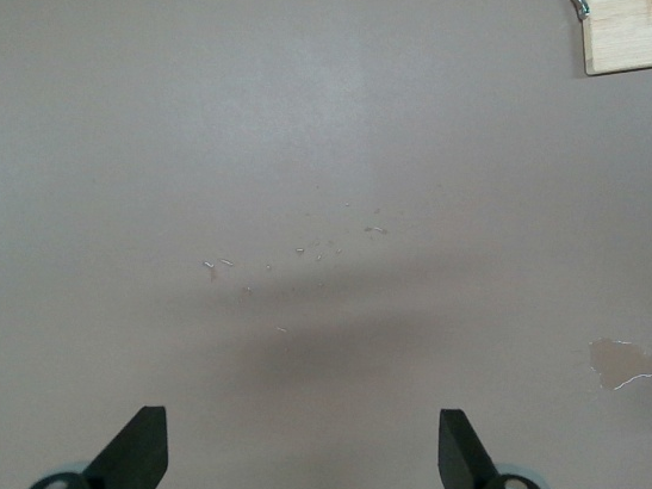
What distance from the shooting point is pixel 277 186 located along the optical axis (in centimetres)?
52.8

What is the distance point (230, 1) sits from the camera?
0.498 m

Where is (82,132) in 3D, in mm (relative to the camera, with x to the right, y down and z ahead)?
(-271, -124, 517)

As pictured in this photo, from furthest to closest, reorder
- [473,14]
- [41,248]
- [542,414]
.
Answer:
[542,414] → [41,248] → [473,14]

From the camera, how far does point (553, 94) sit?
20.30 inches

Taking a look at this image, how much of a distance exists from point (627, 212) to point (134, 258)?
582 mm

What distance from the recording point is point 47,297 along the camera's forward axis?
0.544 metres

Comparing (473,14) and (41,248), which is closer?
(473,14)

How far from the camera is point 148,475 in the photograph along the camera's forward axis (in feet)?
0.452

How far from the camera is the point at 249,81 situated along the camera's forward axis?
0.510m

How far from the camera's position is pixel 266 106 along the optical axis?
51.5cm

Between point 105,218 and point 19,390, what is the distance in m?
0.239

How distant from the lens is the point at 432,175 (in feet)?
1.732

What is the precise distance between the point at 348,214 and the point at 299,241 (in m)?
0.065

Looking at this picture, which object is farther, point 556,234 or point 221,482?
point 221,482

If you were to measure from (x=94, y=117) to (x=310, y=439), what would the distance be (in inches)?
17.91

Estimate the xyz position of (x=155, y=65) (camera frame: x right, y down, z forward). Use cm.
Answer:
(-18.7, -19.7, 50.7)

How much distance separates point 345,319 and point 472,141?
0.253m

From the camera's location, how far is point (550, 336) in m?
0.558

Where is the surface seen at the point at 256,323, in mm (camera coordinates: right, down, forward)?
(-82, 94, 551)

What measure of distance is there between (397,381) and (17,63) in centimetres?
56.2

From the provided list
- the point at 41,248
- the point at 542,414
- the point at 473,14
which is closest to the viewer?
the point at 473,14
